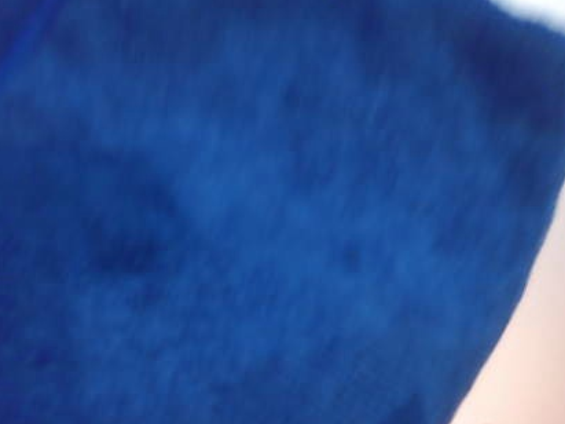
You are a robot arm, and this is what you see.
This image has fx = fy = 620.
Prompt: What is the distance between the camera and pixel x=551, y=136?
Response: about 14.5 cm

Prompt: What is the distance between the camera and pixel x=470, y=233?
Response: about 13.7 cm

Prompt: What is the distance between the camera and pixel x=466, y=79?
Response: about 14.5 cm

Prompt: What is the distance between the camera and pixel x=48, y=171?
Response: about 12.9 cm

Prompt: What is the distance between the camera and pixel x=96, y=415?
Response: about 11.4 cm

